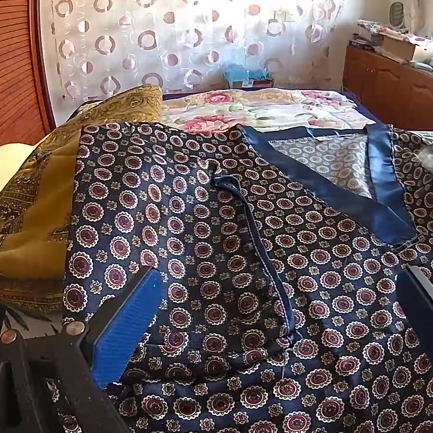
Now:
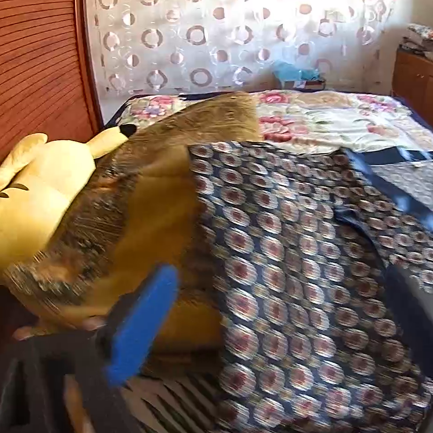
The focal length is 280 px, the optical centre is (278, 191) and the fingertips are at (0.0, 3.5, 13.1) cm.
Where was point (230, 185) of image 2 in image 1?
[105, 152]
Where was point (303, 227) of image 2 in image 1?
[174, 189]
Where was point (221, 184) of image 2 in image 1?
[97, 152]
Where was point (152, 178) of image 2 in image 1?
[59, 157]
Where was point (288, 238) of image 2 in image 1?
[153, 196]
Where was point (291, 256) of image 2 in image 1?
[154, 211]
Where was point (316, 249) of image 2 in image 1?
[185, 208]
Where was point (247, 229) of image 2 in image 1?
[110, 184]
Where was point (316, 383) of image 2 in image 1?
[163, 325]
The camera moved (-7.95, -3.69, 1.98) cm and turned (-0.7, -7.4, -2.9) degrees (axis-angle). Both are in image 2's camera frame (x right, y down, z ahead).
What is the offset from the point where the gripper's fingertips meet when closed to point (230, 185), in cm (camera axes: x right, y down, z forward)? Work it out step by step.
Match in image 1: (105, 152)
Lens distortion: too large to triangulate
Estimated depth ≈ 19.3 cm
Right of the camera = (x - centre x) · depth / focal length = (230 - 278) · 19.3 / 280 = -3.3 cm
Down from the camera = (y - centre y) · depth / focal length = (185 - 191) · 19.3 / 280 = -0.4 cm
Offset = (right, down, depth) - fingertips = (-3.3, -0.4, 19.3) - (0.0, 3.5, 13.1) = (-3.3, -3.9, 6.2) cm
Between the fingers? no
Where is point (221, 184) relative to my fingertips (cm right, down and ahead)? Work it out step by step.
Match in image 1: (97, 152)
Lens distortion: too large to triangulate
Estimated depth ≈ 18.9 cm
Right of the camera ≈ -4.0 cm
Down from the camera ≈ -0.5 cm
Offset = (right, down, depth) - fingertips = (-4.0, -0.5, 18.9) - (0.0, 3.5, 13.1) = (-4.0, -4.0, 5.8) cm
Between the fingers? no
